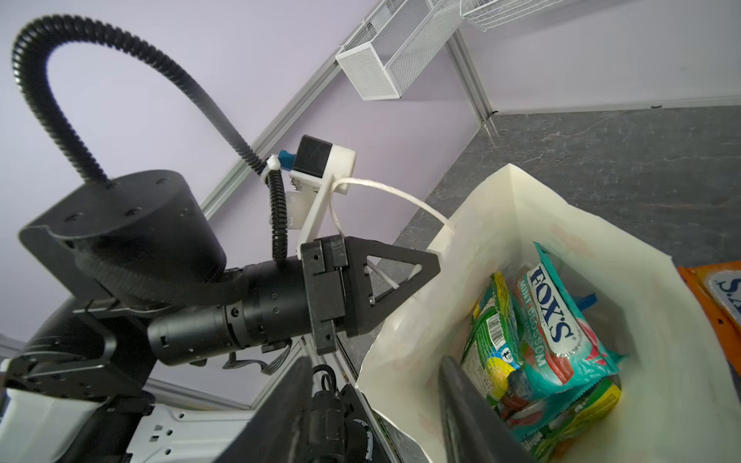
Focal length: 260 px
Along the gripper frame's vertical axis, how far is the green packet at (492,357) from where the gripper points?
The gripper should go 5.0 in down.
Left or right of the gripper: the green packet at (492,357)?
I'd say right.
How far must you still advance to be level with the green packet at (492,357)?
Roughly 4.0 in.
